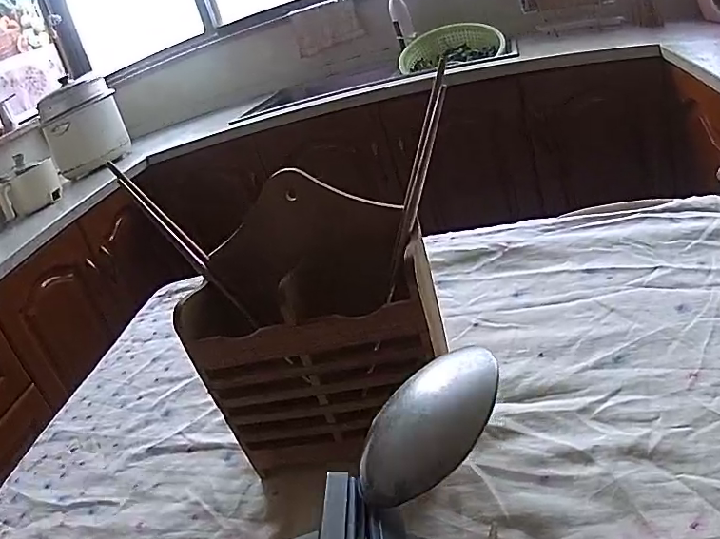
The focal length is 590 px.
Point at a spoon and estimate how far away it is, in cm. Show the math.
Location: (431, 427)
Opposite edges: (389, 398), (466, 456)
Size in the image = sqrt((466 - 389)^2 + (456 - 398)^2) = 96 px
Real size: about 1.9 cm
Depth = focal length * real size / size in the image = 590 * 1.9 / 96 = 11.7 cm
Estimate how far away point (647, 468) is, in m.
0.306
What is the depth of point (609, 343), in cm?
40.8
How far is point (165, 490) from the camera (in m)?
0.415
